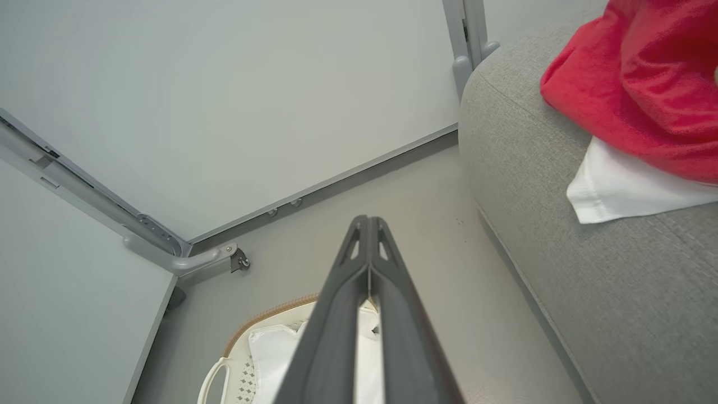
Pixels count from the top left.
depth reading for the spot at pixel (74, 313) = 54.6 cm
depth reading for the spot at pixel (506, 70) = 32.3 cm
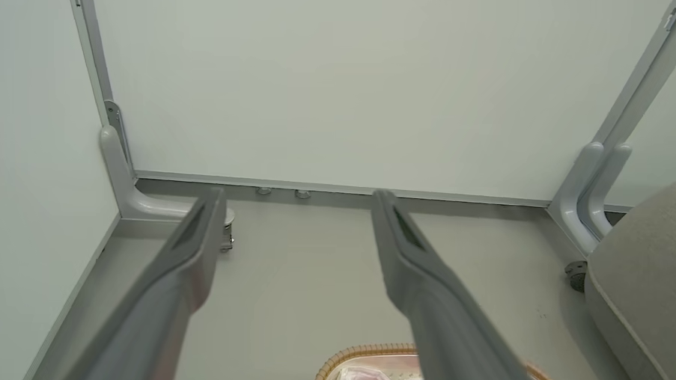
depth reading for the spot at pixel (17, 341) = 37.1 cm
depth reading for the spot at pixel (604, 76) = 71.6 cm
